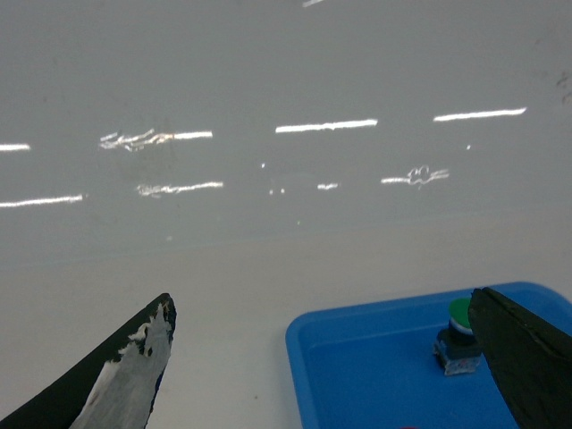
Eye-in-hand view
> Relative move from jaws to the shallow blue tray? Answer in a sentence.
That's 6.5 cm right, 24.1 cm down and 16.2 cm forward.
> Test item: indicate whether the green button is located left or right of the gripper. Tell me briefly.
Right, as far as I can tell.
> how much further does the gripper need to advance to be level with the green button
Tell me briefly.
Still 17.6 cm.
